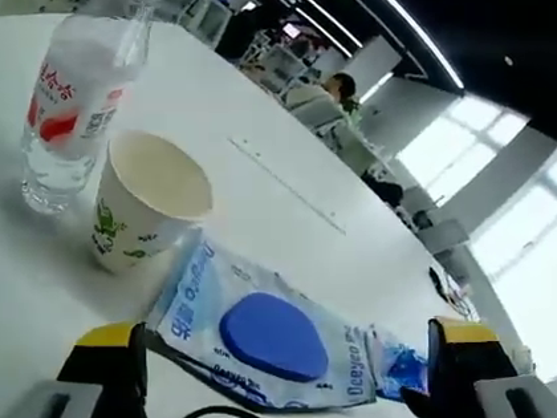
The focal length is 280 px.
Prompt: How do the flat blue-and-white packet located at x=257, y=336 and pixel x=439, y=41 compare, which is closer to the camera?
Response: The flat blue-and-white packet located at x=257, y=336 is the nearer one.

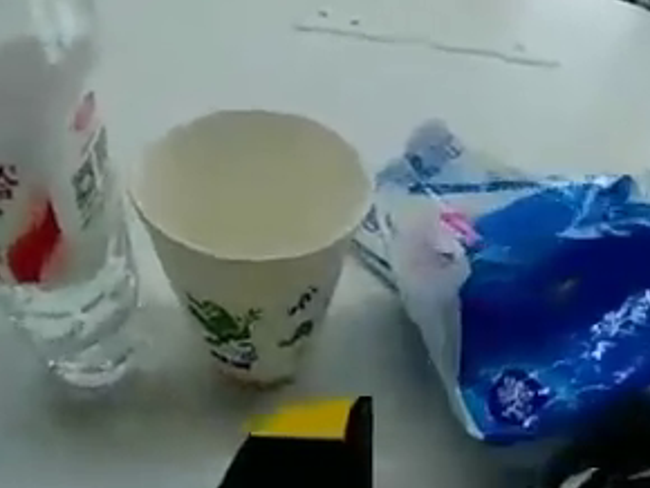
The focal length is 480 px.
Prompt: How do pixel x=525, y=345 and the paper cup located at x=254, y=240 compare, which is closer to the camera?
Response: Pixel x=525, y=345 is the nearer one.

